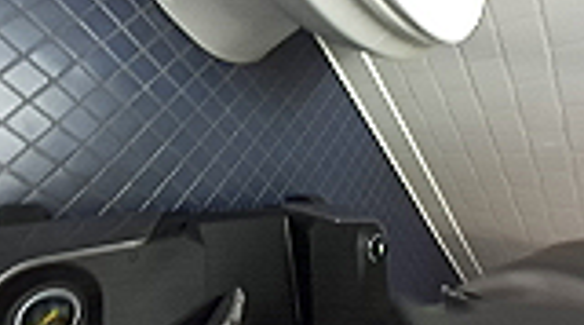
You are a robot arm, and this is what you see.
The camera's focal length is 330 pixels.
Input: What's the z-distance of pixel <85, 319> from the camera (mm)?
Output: roughly 337 mm
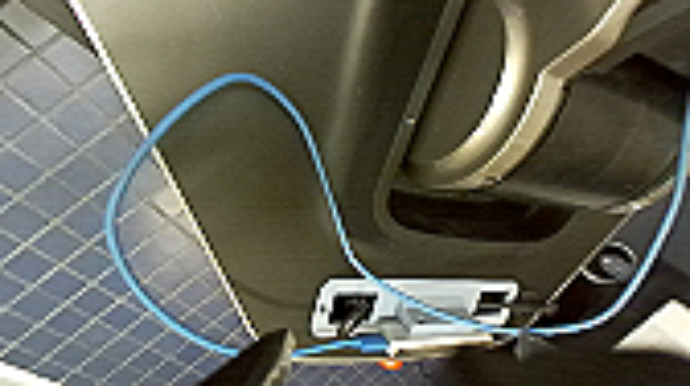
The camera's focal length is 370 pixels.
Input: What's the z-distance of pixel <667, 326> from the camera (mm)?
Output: roughly 805 mm
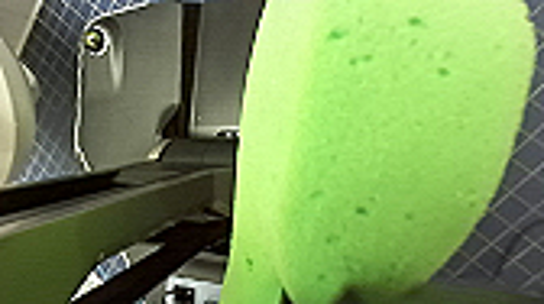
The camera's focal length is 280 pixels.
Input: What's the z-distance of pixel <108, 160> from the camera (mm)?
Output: roughly 514 mm
